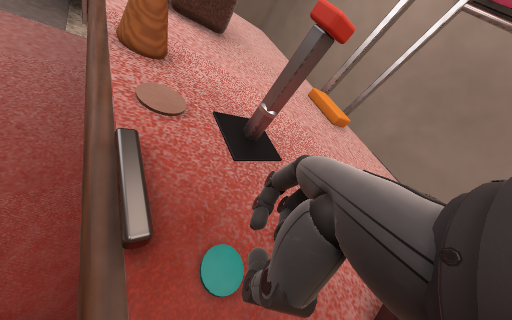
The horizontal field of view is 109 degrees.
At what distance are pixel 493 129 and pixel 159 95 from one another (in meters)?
2.27

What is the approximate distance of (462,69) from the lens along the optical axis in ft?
5.05

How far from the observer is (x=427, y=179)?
1.70 metres

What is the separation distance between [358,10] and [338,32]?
2.68 m

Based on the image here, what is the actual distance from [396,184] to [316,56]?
26.5 cm

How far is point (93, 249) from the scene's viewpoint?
6.46 inches

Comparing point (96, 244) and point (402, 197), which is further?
point (96, 244)

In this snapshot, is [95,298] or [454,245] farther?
[95,298]

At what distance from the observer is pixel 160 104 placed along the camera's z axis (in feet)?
1.01

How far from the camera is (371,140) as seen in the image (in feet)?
6.68

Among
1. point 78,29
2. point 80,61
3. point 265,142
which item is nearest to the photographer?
point 265,142

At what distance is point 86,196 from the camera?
189 mm

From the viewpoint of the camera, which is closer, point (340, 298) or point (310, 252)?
point (310, 252)

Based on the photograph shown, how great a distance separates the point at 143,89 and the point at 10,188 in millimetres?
845

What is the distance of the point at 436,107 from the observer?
165.4 cm

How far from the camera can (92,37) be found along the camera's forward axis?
34.2 centimetres

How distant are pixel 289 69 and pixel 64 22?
207.0 cm

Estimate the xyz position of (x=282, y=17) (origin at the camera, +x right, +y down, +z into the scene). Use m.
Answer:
(0.430, -2.312, 2.999)

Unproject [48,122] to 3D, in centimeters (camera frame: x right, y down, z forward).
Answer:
(-100.8, -18.2, 89.8)

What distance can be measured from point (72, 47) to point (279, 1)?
3.04 metres

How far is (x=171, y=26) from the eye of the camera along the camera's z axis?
0.56m

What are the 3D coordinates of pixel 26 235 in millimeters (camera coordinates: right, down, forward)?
(-788, 259, 635)

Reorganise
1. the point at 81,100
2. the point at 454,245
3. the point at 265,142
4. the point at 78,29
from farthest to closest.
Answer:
the point at 78,29 → the point at 81,100 → the point at 265,142 → the point at 454,245
